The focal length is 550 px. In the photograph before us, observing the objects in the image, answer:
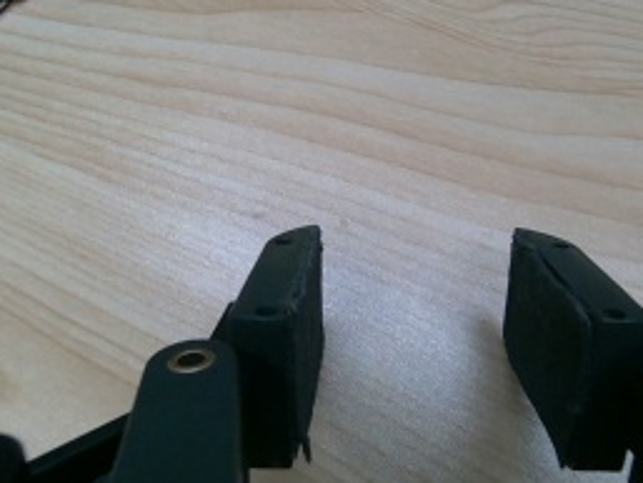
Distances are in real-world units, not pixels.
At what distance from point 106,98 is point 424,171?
0.284 feet

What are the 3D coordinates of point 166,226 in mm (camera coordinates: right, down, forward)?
(-35, -3, 127)

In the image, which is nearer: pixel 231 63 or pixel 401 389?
pixel 401 389

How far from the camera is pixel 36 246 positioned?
126 mm

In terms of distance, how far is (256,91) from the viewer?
149mm

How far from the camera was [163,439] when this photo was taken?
57mm

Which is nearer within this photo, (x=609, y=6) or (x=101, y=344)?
(x=101, y=344)

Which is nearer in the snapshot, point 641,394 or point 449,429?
point 641,394

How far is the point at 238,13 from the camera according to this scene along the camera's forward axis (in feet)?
0.55

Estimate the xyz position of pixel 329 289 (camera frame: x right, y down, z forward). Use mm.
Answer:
(2, 10, 117)

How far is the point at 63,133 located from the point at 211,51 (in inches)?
1.80

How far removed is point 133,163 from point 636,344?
4.59 inches

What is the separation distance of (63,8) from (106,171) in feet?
0.23

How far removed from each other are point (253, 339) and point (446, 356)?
4.9 centimetres

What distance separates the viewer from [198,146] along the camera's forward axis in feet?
0.46

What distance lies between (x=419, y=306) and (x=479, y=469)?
0.03m

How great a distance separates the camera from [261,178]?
133mm

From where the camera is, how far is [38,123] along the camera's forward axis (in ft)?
0.48

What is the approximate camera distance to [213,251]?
123 millimetres

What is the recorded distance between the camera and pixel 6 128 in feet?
0.48

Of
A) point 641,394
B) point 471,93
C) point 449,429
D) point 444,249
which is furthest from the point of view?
point 471,93

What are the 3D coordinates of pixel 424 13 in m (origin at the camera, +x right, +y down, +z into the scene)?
(0.032, -0.069, 0.165)

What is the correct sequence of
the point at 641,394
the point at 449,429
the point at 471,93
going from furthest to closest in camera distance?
the point at 471,93
the point at 449,429
the point at 641,394
